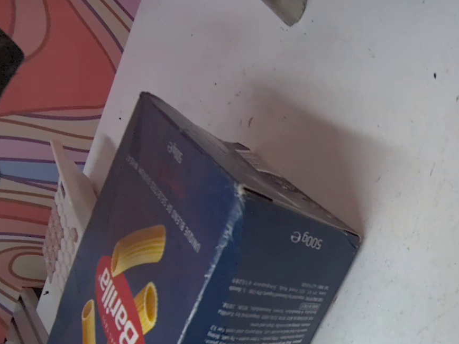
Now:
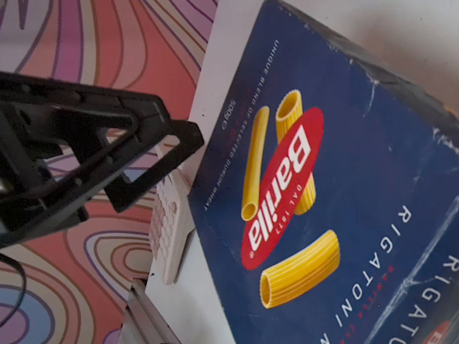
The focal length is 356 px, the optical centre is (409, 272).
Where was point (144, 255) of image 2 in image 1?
[37, 261]
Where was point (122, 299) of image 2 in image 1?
[7, 311]
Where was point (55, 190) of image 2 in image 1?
moved
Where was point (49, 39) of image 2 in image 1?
out of view
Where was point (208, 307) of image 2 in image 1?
out of view
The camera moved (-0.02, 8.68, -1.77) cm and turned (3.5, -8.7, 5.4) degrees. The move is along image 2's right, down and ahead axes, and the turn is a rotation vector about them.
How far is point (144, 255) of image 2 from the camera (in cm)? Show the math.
Same point in image 1: (37, 261)
Lens distortion: small
Without the rotation = (37, 261) rotated by (-3.5, 8.7, -5.4) degrees = (136, 311)
Parallax in y = 311 - 255 = 56 px
Pixels from centre = 311 - 272 = 39 px
Depth = (focal length · move down - pixels from centre · move ahead) / parallax = (356 · 8.68 - 39 · (-1.77)) / 56 = (3090.08 - (-69.03)) / 56 = 3159.11 / 56 = 56.4 cm
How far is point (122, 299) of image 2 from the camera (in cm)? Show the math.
Same point in image 1: (7, 311)
Lens distortion: small
Without the rotation = (7, 311) rotated by (-3.5, 8.7, -5.4) degrees = (115, 357)
Parallax in y = 357 - 299 = 58 px
Pixels from centre = 357 - 272 = 85 px
Depth = (focal length · move down - pixels from centre · move ahead) / parallax = (356 · 8.68 - 85 · (-1.77)) / 58 = (3090.08 - (-150.45)) / 58 = 3240.53 / 58 = 55.9 cm
